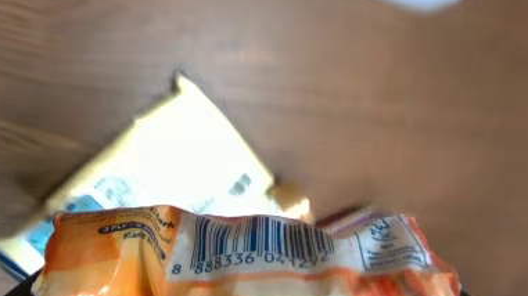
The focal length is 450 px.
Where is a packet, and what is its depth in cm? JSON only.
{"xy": [169, 284], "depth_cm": 7.1}
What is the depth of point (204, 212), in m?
0.384
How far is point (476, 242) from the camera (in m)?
0.523
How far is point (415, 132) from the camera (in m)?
0.491
